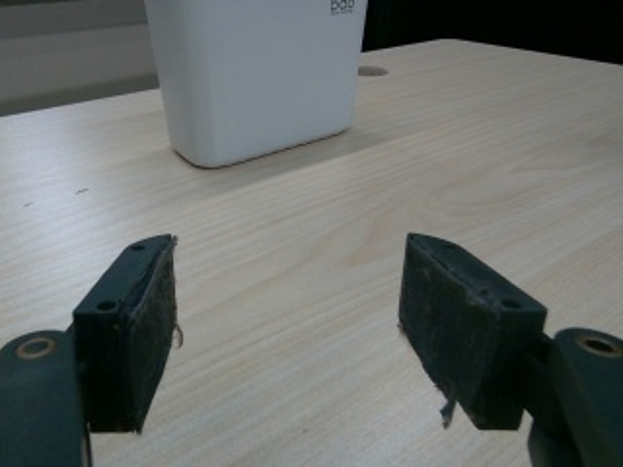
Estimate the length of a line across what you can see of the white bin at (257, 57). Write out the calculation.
Physical span ≈ 14.2 cm
Edge pixels: (160, 83), (355, 83)
Span in pixels = 355 − 160 = 195 px
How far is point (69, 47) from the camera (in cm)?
140.2
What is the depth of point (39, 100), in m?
1.445
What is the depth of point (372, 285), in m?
0.192
